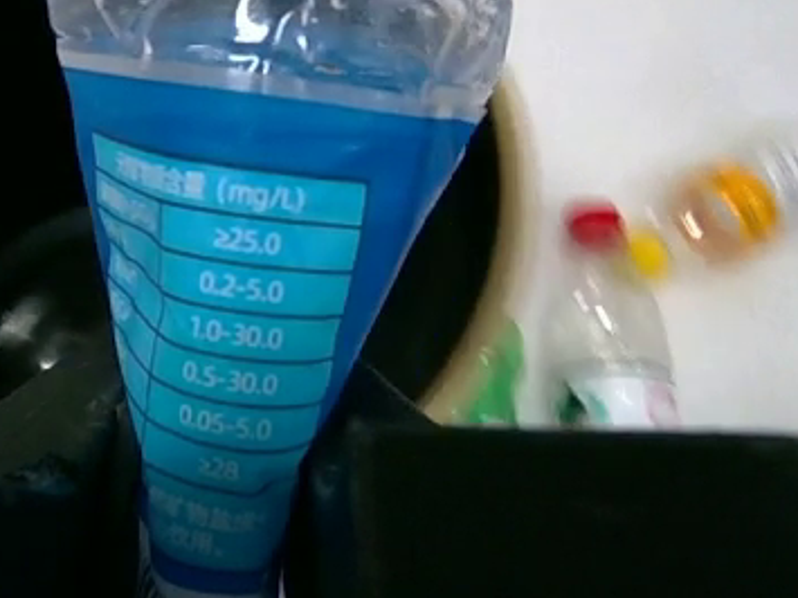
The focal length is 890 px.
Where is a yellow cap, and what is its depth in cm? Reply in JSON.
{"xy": [648, 255], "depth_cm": 50.8}
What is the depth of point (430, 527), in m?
0.03
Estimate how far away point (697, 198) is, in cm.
52.8
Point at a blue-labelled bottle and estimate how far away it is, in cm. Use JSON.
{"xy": [300, 153], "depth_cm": 7.2}
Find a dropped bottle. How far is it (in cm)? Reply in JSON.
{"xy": [603, 333], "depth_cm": 50.8}
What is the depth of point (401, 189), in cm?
7.5
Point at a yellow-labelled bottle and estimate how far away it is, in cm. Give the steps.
Position in the image: (745, 198)
Opposite edges: (712, 159), (760, 248)
Apparent size = sqrt((760 - 712)**2 + (248 - 159)**2) = 101 px
True size ~ 5.8 cm
Depth = focal length * true size / apparent size = 890 * 5.8 / 101 = 51.1 cm
